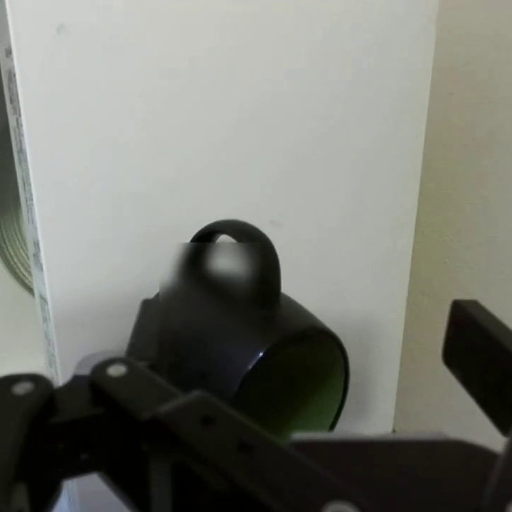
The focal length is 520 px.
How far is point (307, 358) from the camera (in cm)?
27.2
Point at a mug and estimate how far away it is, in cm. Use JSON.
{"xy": [211, 341], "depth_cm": 26.7}
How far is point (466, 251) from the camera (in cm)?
57.2
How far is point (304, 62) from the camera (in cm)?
36.2
